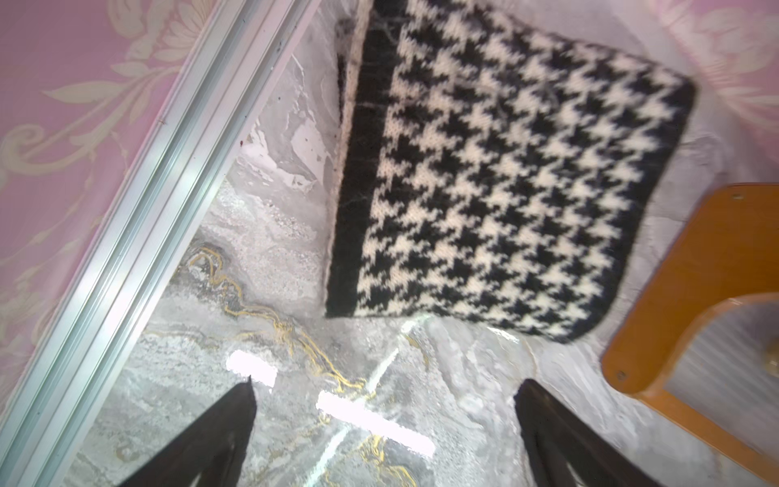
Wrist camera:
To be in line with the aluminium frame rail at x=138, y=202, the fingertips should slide 158 mm to the left.
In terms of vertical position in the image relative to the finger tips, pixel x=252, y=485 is further down.
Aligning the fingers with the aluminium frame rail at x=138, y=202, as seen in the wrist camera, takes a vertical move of 29 mm up.
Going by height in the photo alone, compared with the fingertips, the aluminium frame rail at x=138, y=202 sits higher.
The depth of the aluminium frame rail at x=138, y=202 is 174 mm.
